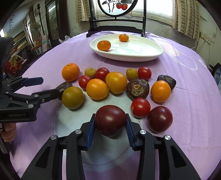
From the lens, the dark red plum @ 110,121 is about 9.1 cm away.
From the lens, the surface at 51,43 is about 126.5 cm away.
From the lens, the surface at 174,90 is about 15.5 cm away.
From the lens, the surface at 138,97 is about 12.6 cm away.
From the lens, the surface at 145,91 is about 13.2 cm away.
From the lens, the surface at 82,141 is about 6.5 cm away.
